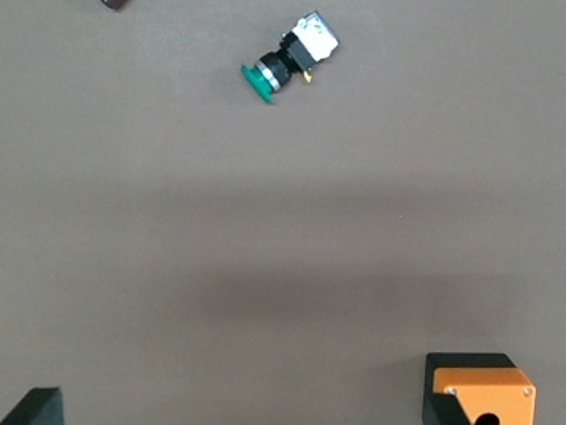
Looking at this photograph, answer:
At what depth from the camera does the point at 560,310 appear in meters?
0.57

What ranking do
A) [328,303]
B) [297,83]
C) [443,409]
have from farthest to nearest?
[328,303] → [297,83] → [443,409]

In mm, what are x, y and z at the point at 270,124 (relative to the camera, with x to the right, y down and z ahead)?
(-11, -76, 526)

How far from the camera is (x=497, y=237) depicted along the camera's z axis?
55.0 cm

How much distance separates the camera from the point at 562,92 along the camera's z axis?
0.52 metres

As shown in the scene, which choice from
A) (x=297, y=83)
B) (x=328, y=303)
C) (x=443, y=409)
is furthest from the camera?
(x=328, y=303)

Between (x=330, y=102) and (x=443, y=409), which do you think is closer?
(x=443, y=409)

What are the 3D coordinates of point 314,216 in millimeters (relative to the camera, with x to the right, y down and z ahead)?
(28, 3, 544)

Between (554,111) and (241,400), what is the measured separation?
384mm

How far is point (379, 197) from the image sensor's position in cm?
54.1

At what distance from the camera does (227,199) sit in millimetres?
540

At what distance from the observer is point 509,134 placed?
53.0 cm

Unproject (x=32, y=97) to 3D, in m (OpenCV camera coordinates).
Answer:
(-0.213, -0.098, 0.519)

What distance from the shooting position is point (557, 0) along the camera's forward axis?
0.51m

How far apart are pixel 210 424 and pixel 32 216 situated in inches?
9.89

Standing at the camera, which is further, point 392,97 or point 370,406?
point 370,406

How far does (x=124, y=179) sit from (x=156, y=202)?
33 millimetres

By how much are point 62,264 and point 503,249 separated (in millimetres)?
395

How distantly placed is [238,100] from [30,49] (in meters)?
0.18

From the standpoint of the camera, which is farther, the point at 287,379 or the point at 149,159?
the point at 287,379

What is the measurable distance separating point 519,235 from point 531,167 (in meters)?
0.06

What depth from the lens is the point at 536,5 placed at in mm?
507

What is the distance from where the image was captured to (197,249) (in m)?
0.55
